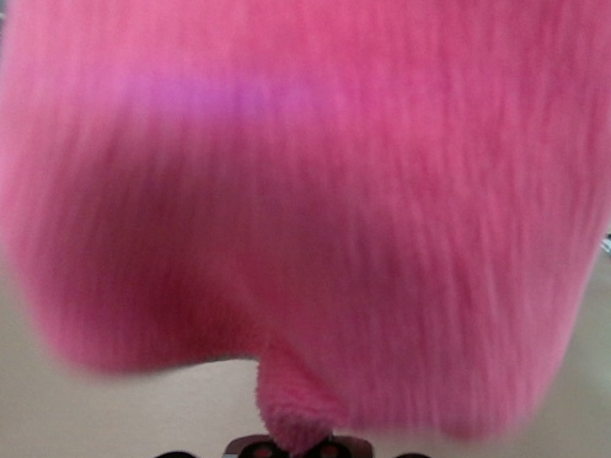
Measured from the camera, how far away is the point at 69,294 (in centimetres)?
11.3

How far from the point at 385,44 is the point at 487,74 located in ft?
0.067

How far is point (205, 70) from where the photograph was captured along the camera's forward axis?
0.094 metres

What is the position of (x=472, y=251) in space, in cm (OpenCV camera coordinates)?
(3.4, 0.5, 9.6)

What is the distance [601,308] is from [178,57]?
2.019 feet

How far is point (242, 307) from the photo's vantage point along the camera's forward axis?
0.116m

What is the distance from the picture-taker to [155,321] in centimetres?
12.0

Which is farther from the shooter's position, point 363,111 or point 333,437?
point 333,437

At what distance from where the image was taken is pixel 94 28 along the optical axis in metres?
0.095

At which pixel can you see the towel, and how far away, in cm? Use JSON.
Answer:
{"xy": [333, 182], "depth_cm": 9.6}

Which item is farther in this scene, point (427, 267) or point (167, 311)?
point (167, 311)

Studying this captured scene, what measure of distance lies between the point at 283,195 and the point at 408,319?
3.8 cm

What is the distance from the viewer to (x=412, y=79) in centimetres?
9.1

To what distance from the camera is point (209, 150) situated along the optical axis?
9.9cm

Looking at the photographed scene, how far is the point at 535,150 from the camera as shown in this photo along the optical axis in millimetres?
91

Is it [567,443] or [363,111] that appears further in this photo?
[567,443]

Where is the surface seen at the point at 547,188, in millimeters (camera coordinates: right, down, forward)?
(49, -8, 93)

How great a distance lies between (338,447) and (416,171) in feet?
0.241
